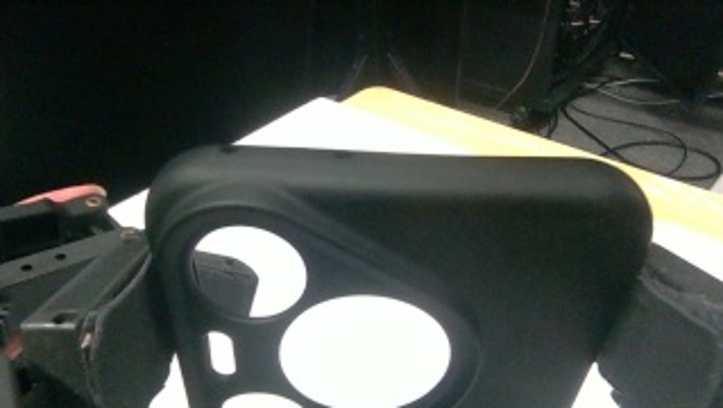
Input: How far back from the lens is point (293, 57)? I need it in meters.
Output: About 1.430 meters.
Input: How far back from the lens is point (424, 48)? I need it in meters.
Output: About 1.495 meters.
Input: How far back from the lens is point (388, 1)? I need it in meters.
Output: About 1.463 meters.
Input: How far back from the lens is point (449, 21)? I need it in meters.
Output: About 1.397 meters.
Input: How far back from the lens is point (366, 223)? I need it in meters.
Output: About 0.073 meters.
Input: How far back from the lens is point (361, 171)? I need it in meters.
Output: About 0.074 meters.
